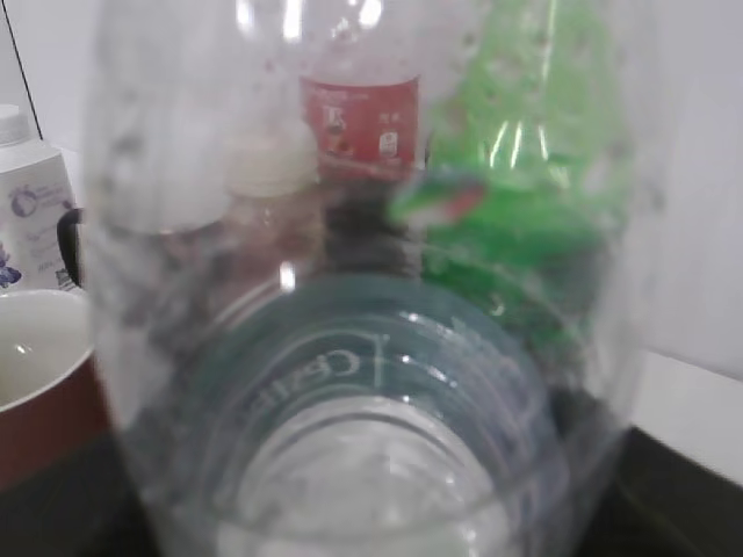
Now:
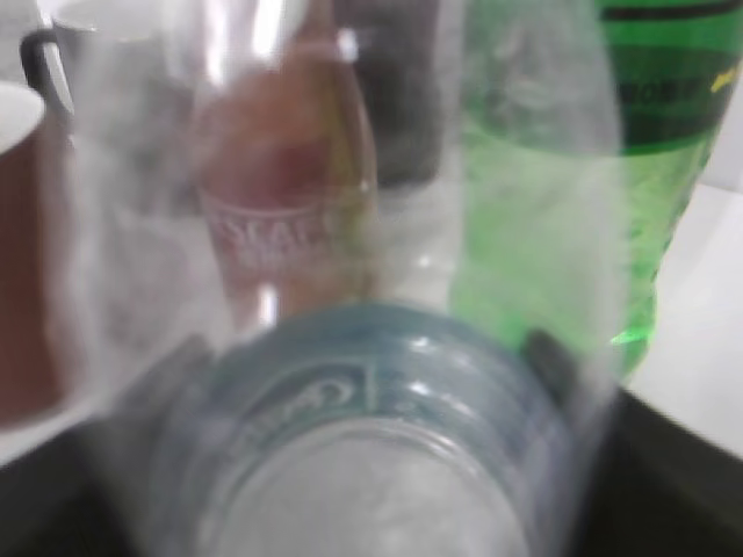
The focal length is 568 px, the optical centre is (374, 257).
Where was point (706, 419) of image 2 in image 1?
out of view
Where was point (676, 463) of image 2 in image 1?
on the gripper
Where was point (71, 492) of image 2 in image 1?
on the gripper
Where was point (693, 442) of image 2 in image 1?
on the gripper
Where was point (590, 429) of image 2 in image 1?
on the gripper
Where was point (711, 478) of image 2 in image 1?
on the gripper
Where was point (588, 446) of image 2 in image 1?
on the gripper
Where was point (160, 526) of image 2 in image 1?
on the gripper
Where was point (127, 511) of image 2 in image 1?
on the gripper
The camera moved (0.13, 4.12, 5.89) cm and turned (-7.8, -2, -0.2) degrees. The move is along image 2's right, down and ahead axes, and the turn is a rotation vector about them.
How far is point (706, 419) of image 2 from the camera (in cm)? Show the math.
In image 1: out of view, so can't triangulate
Depth ≈ 17.2 cm
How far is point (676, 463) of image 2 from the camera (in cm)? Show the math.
In image 1: it moves with the camera, so can't triangulate
Depth ≈ 7.3 cm
